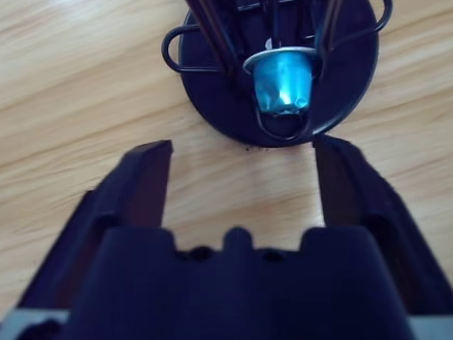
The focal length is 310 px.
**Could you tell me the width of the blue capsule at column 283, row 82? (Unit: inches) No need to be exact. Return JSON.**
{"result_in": 1}

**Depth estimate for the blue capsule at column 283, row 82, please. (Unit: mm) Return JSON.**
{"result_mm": 137}

